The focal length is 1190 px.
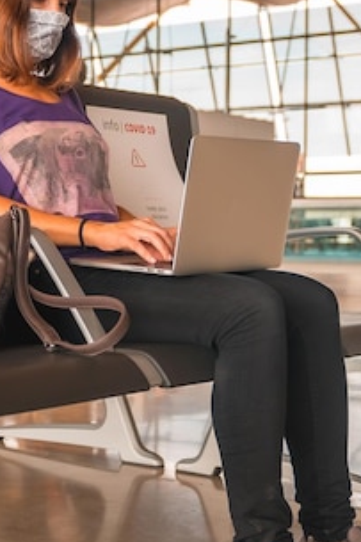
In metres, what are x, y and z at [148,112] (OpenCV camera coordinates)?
(-0.09, -0.46, 3.44)

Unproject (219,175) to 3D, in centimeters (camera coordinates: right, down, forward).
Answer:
(7, -17, 217)

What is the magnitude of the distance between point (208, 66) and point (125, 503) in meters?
16.8

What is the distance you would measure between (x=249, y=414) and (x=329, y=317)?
30 centimetres

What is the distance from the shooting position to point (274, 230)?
93.6 inches

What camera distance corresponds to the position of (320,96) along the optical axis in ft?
61.0

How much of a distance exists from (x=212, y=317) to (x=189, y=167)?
0.27 m

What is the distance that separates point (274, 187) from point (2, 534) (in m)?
1.04

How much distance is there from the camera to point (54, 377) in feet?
6.22

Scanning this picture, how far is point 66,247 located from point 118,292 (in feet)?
0.63

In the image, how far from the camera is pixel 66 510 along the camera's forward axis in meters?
2.93

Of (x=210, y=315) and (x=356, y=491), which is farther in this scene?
(x=356, y=491)

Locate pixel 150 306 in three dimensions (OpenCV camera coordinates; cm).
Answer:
(-6, 7, 222)

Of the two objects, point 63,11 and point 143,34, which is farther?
point 143,34

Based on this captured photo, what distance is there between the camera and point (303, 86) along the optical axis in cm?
1876

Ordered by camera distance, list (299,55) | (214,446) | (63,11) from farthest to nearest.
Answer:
1. (299,55)
2. (214,446)
3. (63,11)

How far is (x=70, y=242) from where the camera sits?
2.32m

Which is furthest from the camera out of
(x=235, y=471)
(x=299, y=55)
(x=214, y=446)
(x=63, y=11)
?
(x=299, y=55)

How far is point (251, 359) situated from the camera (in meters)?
2.07

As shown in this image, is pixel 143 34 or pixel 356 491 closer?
pixel 356 491

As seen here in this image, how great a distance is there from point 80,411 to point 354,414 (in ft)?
3.29

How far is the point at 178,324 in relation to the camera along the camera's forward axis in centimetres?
218

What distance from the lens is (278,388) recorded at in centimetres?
207
